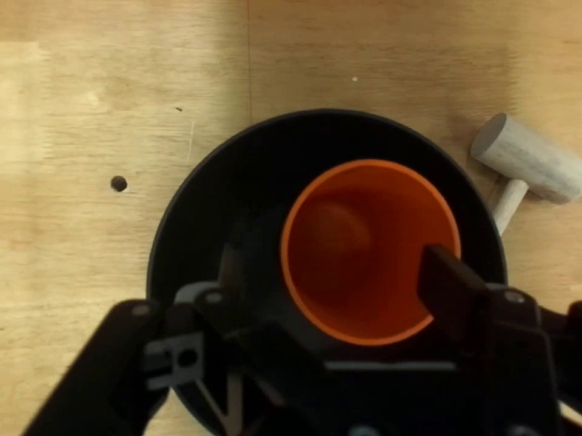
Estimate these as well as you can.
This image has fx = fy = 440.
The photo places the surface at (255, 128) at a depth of 21 cm.
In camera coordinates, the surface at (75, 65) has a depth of 26 cm.
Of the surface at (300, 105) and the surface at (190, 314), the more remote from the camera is the surface at (300, 105).
